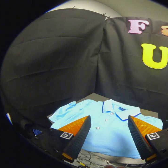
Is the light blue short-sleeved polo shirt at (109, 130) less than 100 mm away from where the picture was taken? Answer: Nope
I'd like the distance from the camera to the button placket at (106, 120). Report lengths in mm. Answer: 212 mm
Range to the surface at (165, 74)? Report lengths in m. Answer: 0.41 m
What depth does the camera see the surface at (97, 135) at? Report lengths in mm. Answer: 160 mm
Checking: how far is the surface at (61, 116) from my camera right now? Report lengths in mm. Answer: 253 mm
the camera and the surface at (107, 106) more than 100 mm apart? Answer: Yep
